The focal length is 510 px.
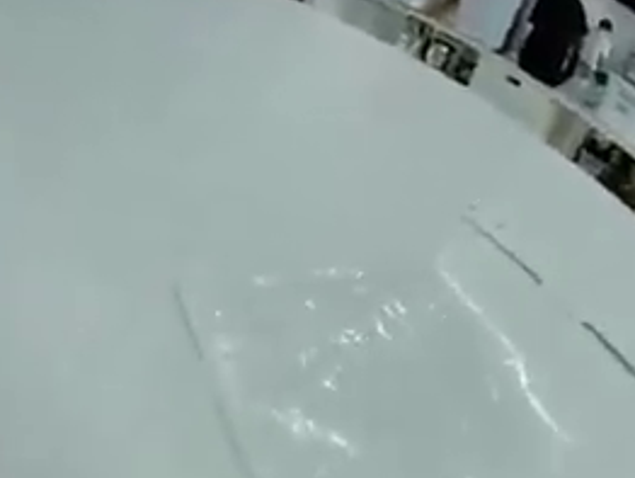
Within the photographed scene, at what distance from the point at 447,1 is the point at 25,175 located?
269.1 cm

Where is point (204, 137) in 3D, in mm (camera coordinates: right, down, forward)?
(-92, -86, 418)

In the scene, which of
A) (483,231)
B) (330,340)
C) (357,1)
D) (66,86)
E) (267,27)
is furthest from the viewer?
(357,1)

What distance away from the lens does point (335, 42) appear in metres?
0.935

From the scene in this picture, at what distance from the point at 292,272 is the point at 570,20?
2495mm

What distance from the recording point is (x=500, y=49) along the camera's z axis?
7.554 feet

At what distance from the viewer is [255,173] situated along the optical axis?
396 mm

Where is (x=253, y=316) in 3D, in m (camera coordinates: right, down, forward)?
(-0.034, 0.041, 0.269)

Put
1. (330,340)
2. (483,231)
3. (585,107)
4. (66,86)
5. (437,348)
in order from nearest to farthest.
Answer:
1. (330,340)
2. (437,348)
3. (66,86)
4. (483,231)
5. (585,107)

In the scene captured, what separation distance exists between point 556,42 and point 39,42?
2.367m

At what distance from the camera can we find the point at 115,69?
0.484 meters

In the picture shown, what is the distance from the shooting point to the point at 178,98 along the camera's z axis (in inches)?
18.42

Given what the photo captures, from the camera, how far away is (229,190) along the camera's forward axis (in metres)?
0.362

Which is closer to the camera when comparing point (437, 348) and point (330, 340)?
point (330, 340)

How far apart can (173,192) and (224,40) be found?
0.445 meters

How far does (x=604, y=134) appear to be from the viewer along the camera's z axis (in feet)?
6.491

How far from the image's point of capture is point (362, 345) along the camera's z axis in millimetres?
285

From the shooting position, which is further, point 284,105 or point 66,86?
point 284,105

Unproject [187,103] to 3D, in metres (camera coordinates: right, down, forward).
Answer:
(-0.119, -0.131, 0.464)

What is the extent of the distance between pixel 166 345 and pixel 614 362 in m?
0.380

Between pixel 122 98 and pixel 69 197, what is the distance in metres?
0.175

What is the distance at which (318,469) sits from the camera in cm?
20.8

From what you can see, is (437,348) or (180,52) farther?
(180,52)
